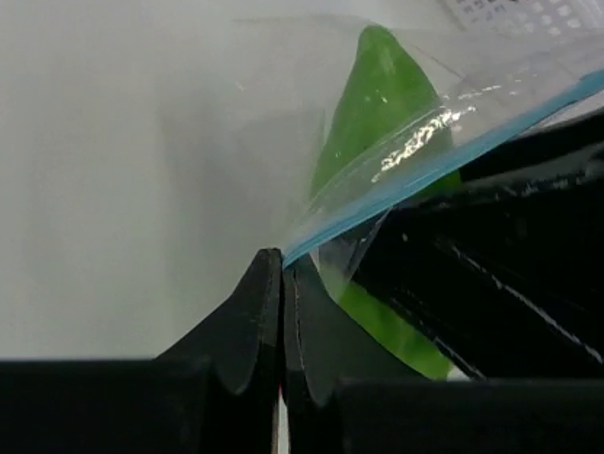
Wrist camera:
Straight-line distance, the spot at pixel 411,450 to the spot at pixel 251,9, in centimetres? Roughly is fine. 34
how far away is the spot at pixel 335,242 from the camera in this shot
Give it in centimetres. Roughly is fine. 15
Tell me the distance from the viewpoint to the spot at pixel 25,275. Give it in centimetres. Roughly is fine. 25
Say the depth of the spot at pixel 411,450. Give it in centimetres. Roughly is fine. 3
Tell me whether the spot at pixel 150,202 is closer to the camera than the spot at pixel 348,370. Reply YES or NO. NO
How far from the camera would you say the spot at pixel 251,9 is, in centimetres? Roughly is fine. 34
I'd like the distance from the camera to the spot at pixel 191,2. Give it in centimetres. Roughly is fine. 32
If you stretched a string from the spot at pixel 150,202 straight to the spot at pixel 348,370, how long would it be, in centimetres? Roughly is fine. 26
